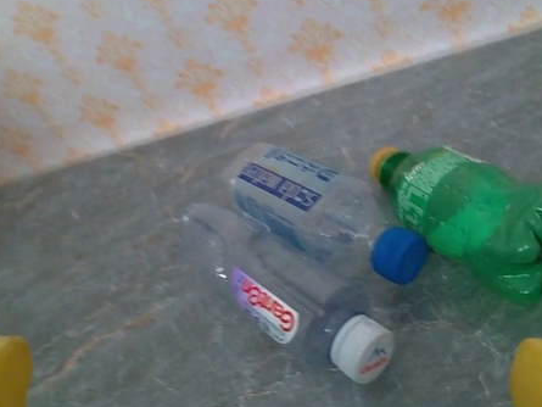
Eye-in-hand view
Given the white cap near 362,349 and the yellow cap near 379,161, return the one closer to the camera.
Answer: the white cap
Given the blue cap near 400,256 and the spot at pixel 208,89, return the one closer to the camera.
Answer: the blue cap near 400,256
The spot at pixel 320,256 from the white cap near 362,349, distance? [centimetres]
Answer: 6.7 centimetres
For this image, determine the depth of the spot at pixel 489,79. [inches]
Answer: 16.3 inches
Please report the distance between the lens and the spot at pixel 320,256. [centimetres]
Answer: 29.4 centimetres
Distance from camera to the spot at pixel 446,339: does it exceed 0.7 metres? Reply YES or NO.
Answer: NO
